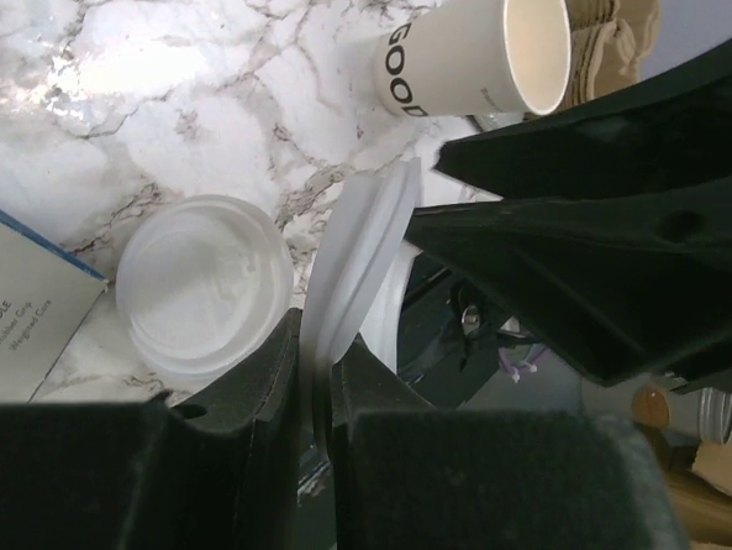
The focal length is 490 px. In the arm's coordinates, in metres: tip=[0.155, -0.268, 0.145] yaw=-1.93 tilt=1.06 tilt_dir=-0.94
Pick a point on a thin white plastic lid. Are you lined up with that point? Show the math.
Thin white plastic lid: at (204, 289)
Where the gripper would land if it went straight down: (154, 287)
Error right in the image ≈ 0.025 m
Error up in the image ≈ -0.002 m
Image right, in the arm's axes = (cos(yaw), sin(yaw)) = (cos(-1.93), sin(-1.93)) = (-0.352, -0.936)
Image up, in the arm's axes = (-sin(yaw), cos(yaw)) = (0.936, -0.352)
Move = error right · image right + error up · image up = 0.025 · (-0.352, -0.936) + (-0.002) · (0.936, -0.352) = (-0.011, -0.023) m
Goal = tip + move = (0.155, -0.268) + (-0.011, -0.023) = (0.144, -0.291) m
Distance to move = √((-0.011)² + (-0.023)²) = 0.025 m
Lined up (within 0.02 m)? 0.025 ≥ 0.02, so no
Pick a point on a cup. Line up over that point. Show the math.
Cup: at (489, 52)
Where the gripper would land if it went straight down: (154, 287)
Error right in the image ≈ 0.154 m
Error up in the image ≈ 0.127 m
Image right, in the arm's axes = (cos(yaw), sin(yaw)) = (cos(-1.93), sin(-1.93)) = (-0.352, -0.936)
Image up, in the arm's axes = (-sin(yaw), cos(yaw)) = (0.936, -0.352)
Move = error right · image right + error up · image up = 0.154 · (-0.352, -0.936) + 0.127 · (0.936, -0.352) = (0.065, -0.189) m
Goal = tip + move = (0.155, -0.268) + (0.065, -0.189) = (0.220, -0.457) m
Distance to move = √(0.065² + (-0.189)²) = 0.200 m
Lined up before the move (within 0.02 m)? 0.200 ≥ 0.02, so no
